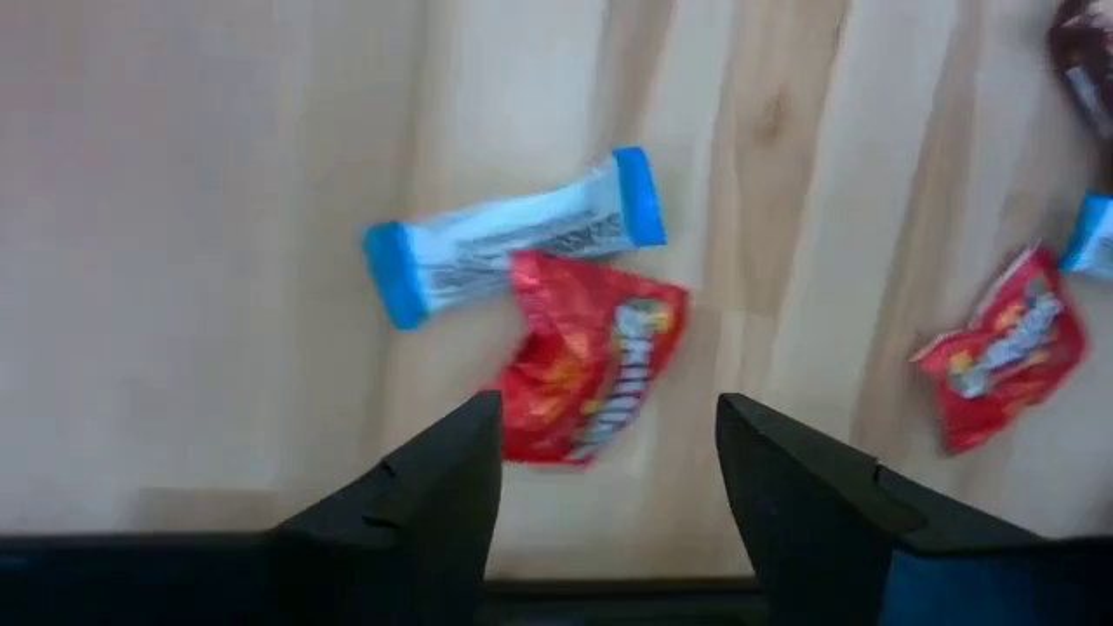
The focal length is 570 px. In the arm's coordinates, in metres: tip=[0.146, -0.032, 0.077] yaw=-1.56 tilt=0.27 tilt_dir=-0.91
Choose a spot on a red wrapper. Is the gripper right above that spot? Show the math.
Red wrapper: pixel (604, 313)
Where the gripper would land: (546, 338)
Error right in the picture ≈ 0.019 m
Error up in the picture ≈ 0.007 m
Picture right, in the arm's axes = (cos(yaw), sin(yaw)) = (cos(-1.56), sin(-1.56)) = (0.011, -1.000)
Picture up, in the arm's axes = (-sin(yaw), cos(yaw)) = (1.000, 0.011)
Move = error right · picture right + error up · picture up = 0.019 · (0.011, -1.000) + 0.007 · (1.000, 0.011) = (0.007, -0.019) m
Goal = tip + move = (0.146, -0.032) + (0.007, -0.019) = (0.153, -0.051) m
Distance to move = √(0.007² + (-0.019)²) = 0.02025 m
Lined up (within 0.02 m)? 0.02025 ≥ 0.02, so no
